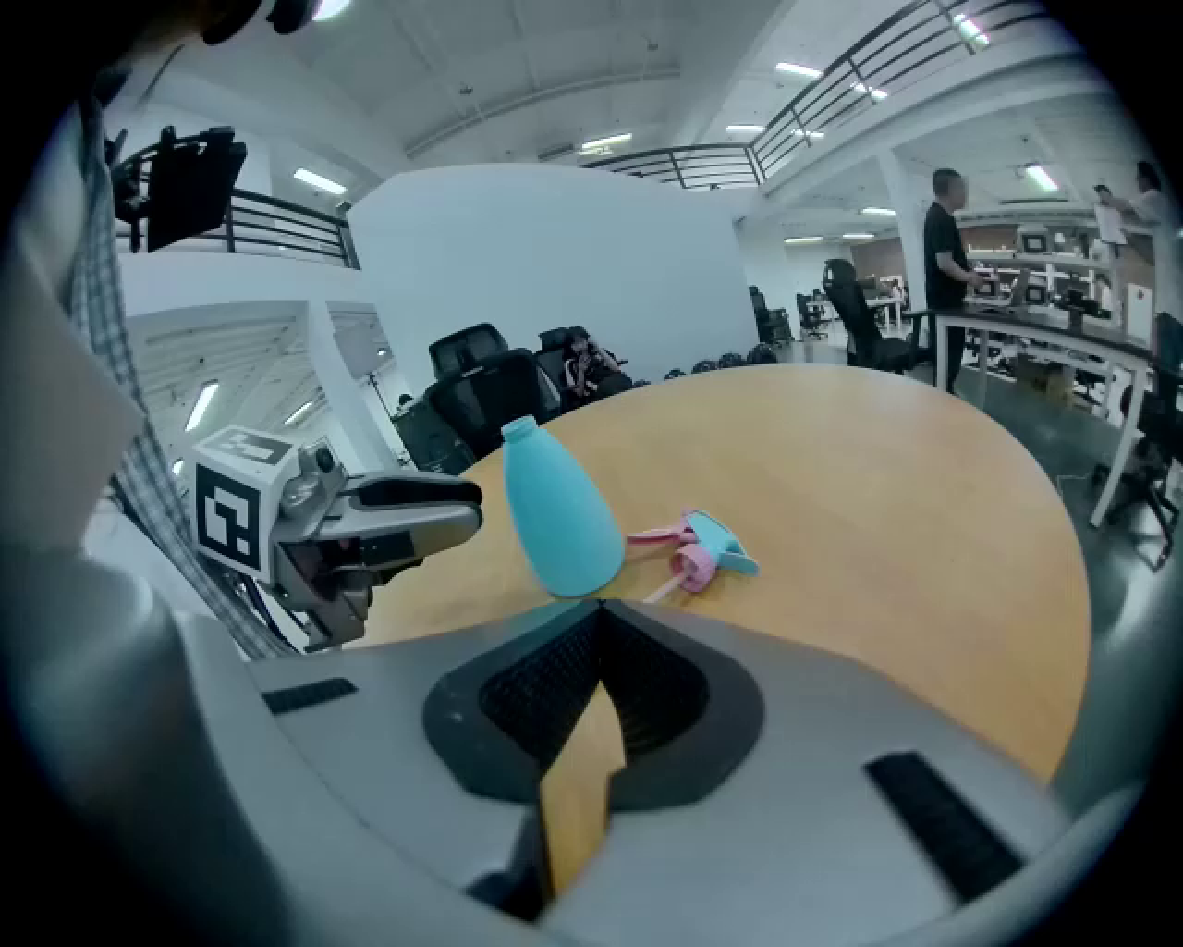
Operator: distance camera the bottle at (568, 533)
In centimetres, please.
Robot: 20.6 centimetres
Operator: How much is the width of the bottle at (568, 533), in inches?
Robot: 2.8 inches
